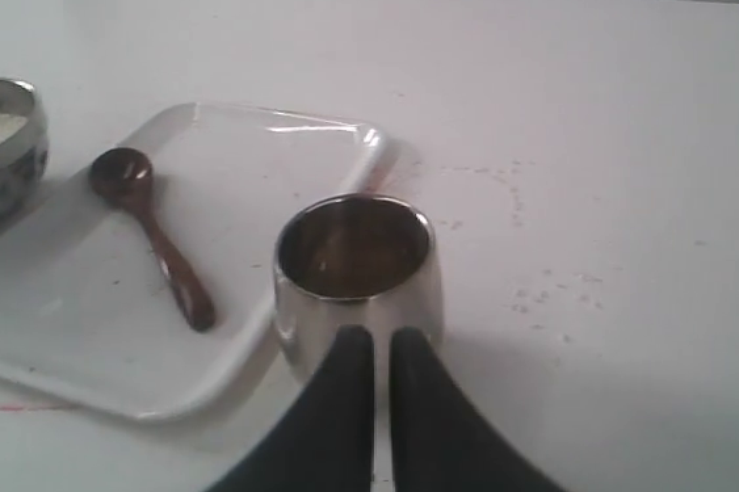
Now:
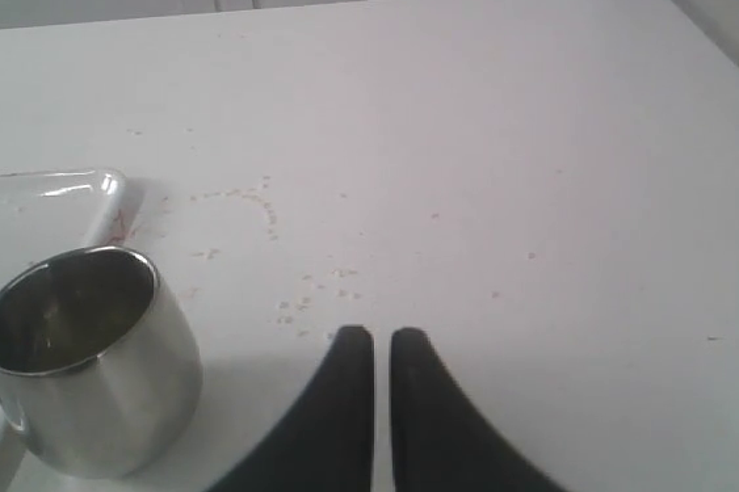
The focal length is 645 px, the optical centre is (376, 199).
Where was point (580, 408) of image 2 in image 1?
out of view
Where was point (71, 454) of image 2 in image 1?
hidden
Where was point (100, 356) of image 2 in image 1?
[371, 298]
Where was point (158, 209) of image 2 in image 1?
[410, 171]
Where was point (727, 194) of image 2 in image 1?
out of view
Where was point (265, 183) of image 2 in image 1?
[515, 168]
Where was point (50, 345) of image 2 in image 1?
[321, 273]
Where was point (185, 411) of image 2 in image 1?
hidden
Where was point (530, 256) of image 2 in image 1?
out of view
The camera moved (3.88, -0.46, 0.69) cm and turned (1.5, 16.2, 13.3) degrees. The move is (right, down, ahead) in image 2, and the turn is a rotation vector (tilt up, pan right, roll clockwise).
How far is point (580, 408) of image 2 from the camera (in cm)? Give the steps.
In image 1: out of view, so can't triangulate
Depth ≈ 29.3 cm
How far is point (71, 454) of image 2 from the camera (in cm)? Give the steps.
In image 1: hidden, so can't triangulate
Depth ≈ 25.2 cm
